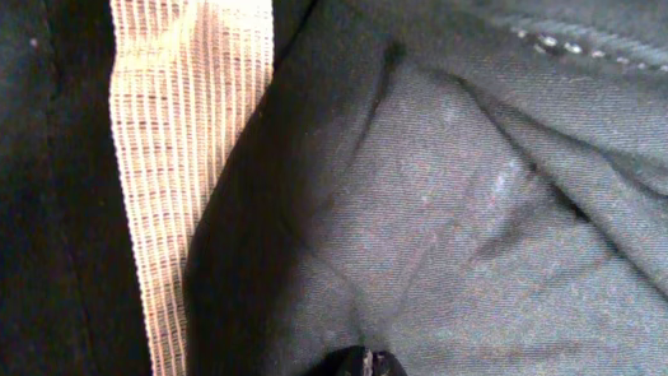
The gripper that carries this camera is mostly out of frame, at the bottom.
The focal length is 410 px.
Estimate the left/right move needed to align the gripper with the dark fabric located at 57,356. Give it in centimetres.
6.2 to the left
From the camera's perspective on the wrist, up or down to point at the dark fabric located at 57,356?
up
